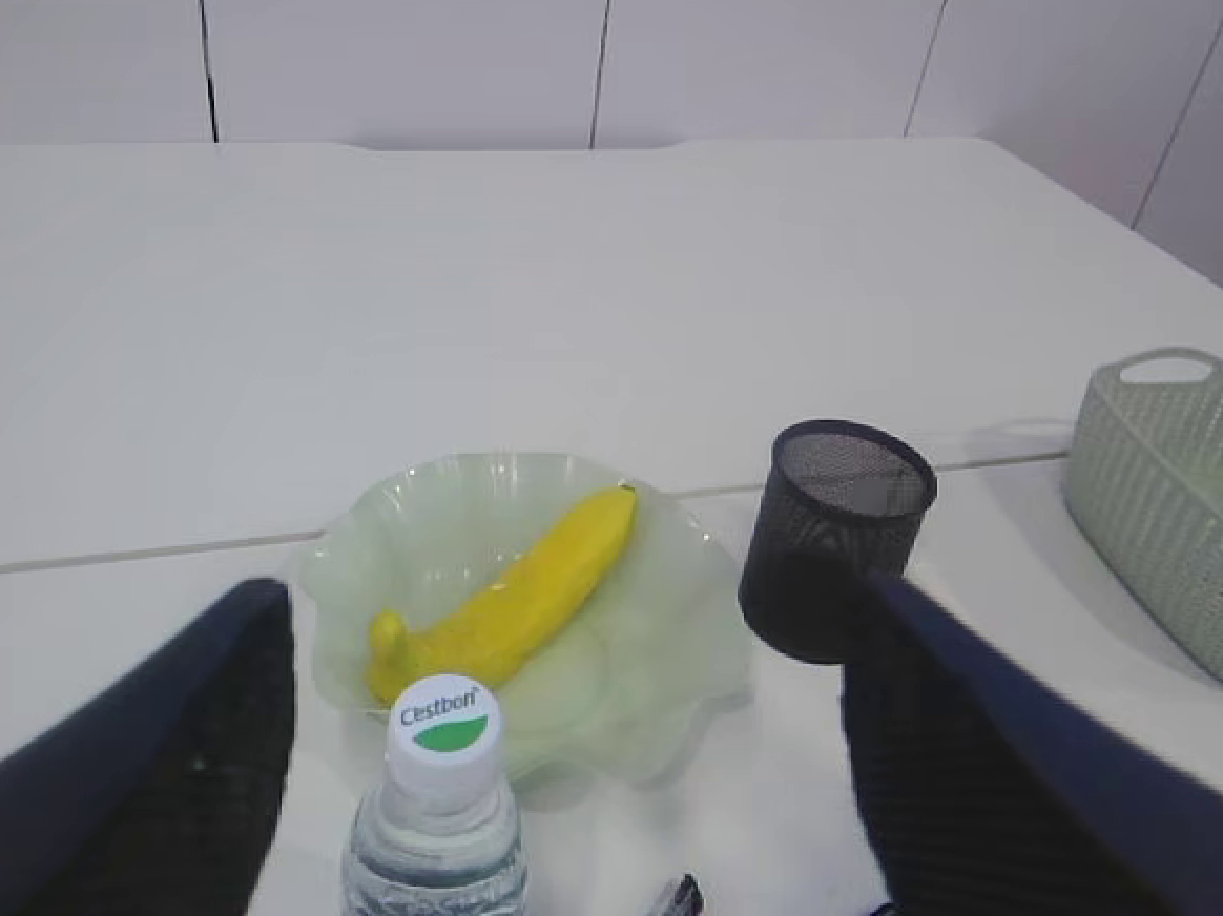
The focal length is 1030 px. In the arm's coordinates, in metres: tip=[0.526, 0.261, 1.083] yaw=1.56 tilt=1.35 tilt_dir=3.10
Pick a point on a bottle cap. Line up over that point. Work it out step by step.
Bottle cap: pixel (442, 715)
Spot straight below the gripper: below the image
Error right in the image: about -0.013 m
Error up in the image: about 0.107 m
Image right, in the arm's axes = (cos(yaw), sin(yaw)) = (cos(1.56), sin(1.56)) = (0.011, 1.000)
Image up, in the arm's axes = (-sin(yaw), cos(yaw)) = (-1.000, 0.011)
Move = error right * image right + error up * image up = -0.013 * (0.011, 1.000) + 0.107 * (-1.000, 0.011) = (-0.107, -0.012) m
Target = tip + move = (0.526, 0.261) + (-0.107, -0.012) = (0.419, 0.249) m
Distance to move = sqrt((-0.107)^2 + (-0.012)^2) = 0.108 m
Already lined up (within 0.02 m)? 0.108 >= 0.02, so no
